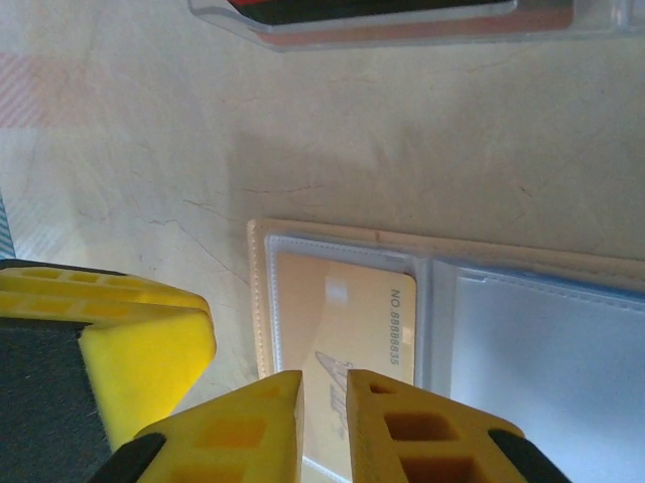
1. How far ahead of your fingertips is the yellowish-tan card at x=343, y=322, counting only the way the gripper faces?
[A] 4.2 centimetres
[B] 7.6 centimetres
[A]
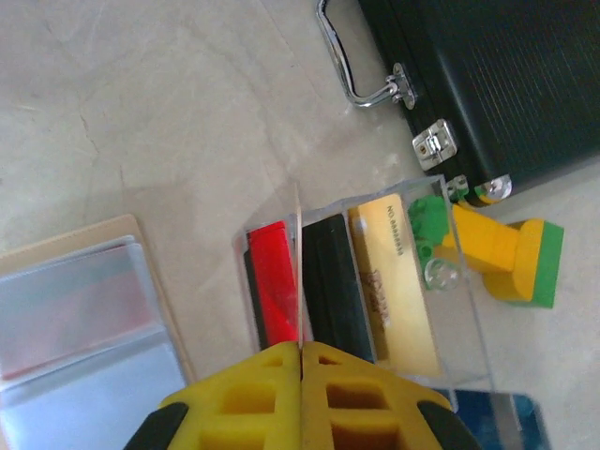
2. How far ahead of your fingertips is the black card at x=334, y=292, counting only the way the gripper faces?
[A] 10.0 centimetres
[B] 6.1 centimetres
[A]
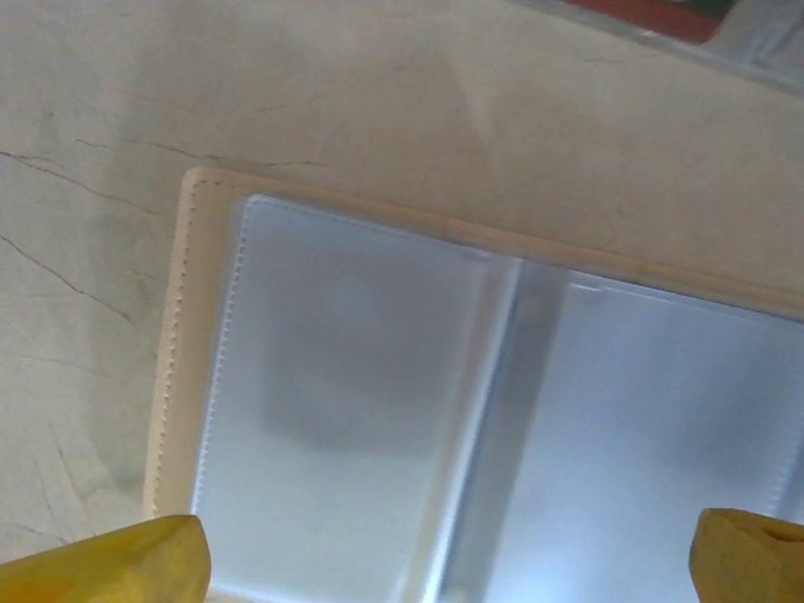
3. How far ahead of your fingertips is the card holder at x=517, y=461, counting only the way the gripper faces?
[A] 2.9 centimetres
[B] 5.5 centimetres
[A]
